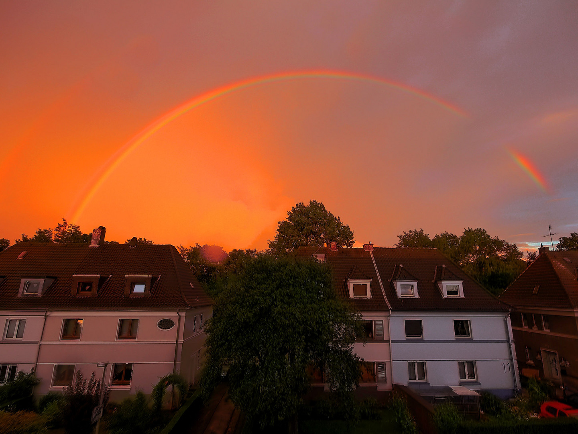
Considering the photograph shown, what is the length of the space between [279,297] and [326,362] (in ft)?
13.3

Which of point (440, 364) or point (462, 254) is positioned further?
point (462, 254)

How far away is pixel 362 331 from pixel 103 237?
2598cm

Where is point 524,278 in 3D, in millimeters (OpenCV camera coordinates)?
(23921, 6294, 30321)

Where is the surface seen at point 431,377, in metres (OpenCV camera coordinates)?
(10.91, 12.22, 22.98)

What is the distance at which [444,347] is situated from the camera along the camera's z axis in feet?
77.1

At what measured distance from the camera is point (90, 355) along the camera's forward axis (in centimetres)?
2222

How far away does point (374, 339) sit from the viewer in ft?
77.6

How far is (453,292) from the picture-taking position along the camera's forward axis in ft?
83.6

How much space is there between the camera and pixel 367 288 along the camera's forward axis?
84.0 feet

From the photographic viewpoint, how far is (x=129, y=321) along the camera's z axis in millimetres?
23009

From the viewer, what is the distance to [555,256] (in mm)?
29375

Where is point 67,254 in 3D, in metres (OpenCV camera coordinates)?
(-19.82, 3.37, 28.08)

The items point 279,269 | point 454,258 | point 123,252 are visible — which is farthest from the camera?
point 454,258

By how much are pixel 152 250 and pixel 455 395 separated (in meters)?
26.8

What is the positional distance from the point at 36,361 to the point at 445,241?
51.8 m

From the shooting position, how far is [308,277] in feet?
52.0

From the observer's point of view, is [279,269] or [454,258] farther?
[454,258]

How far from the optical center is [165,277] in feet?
84.6

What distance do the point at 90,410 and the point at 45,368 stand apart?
7237 millimetres

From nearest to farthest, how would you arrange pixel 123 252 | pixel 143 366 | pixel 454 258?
pixel 143 366 → pixel 123 252 → pixel 454 258

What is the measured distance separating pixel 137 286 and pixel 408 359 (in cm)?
2184

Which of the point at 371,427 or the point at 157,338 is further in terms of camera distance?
the point at 157,338
